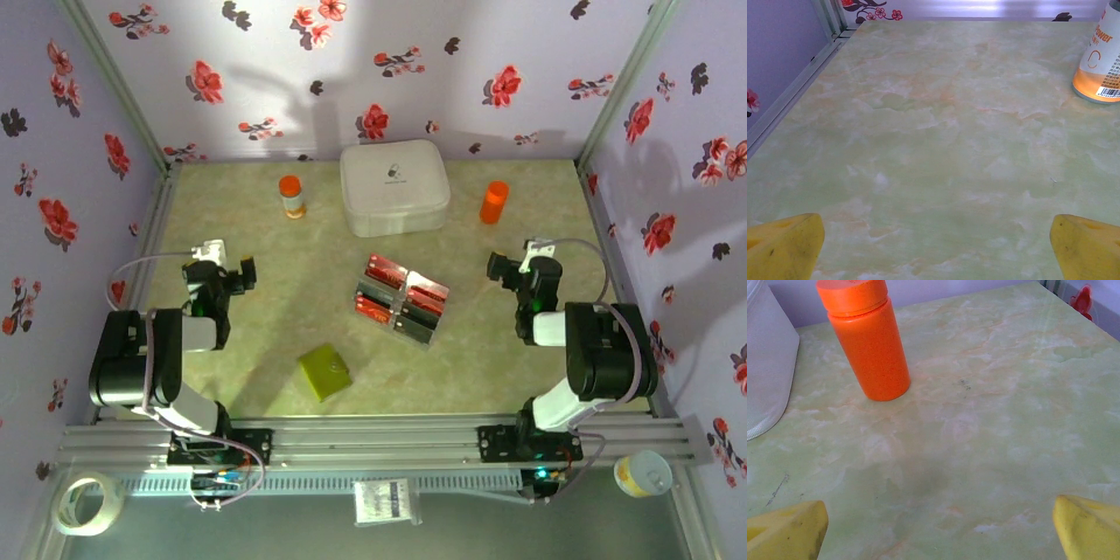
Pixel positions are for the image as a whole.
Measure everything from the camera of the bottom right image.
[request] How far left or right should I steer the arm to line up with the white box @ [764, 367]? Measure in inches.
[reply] Estimate: 6.7 inches left.
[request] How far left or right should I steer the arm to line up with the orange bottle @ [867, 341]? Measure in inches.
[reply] Estimate: 2.2 inches left.
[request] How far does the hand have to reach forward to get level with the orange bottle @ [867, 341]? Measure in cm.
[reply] Approximately 12.3 centimetres.
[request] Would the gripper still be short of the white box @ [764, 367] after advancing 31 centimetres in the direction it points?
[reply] No
